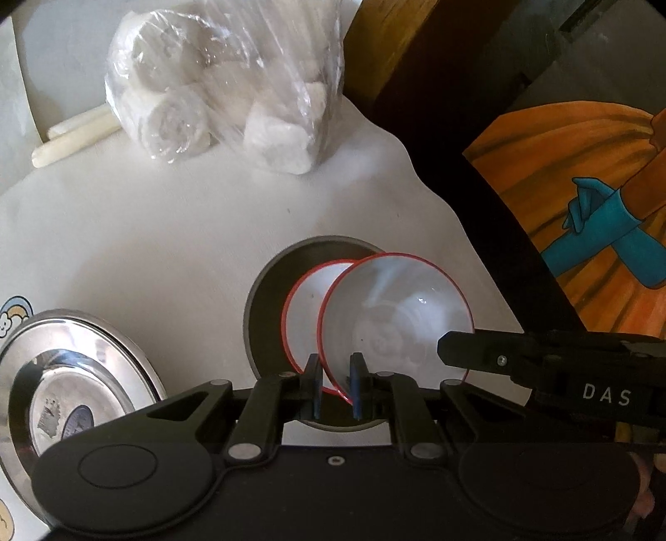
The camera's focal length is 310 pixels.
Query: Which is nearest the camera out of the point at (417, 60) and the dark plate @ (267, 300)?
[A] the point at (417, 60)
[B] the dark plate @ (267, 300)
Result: [B]
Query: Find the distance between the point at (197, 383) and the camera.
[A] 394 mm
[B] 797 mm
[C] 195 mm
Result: [C]
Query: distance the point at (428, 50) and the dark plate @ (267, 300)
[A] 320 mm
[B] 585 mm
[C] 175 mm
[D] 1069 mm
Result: [A]
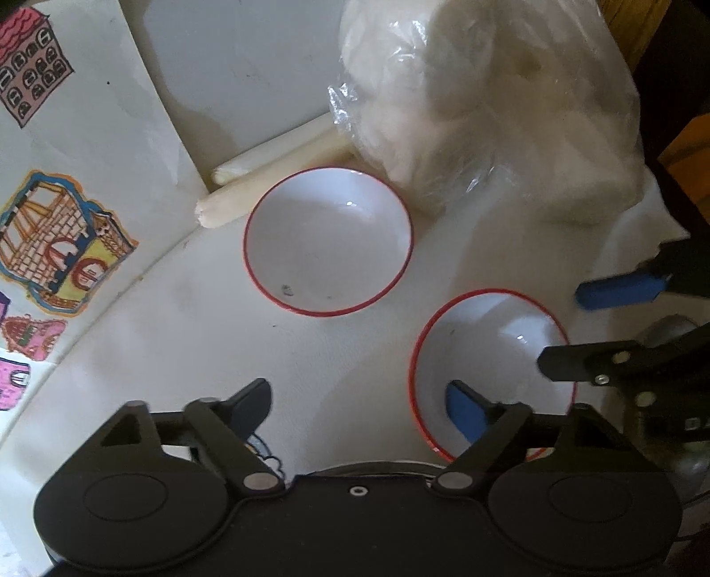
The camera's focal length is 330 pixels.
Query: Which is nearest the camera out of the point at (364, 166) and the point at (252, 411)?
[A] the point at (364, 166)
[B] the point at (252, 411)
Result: [B]
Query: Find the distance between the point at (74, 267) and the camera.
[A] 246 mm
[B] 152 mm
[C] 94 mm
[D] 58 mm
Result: [B]
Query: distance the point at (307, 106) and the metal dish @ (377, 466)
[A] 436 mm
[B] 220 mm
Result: [B]
